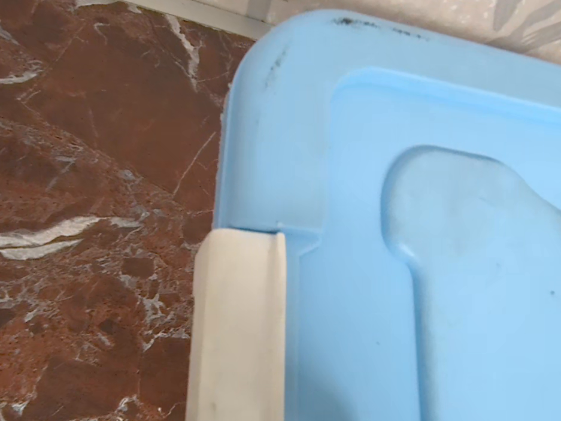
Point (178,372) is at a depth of 9.8 inches.
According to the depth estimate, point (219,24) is 13.9 inches from the camera.
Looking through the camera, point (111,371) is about 9.4 inches away.
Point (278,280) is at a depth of 3.7 inches.
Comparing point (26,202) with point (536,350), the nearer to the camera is point (536,350).
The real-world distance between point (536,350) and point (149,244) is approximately 8.8 inches.
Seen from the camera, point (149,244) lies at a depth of 10.6 inches.
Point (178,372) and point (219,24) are 10.4 inches apart.
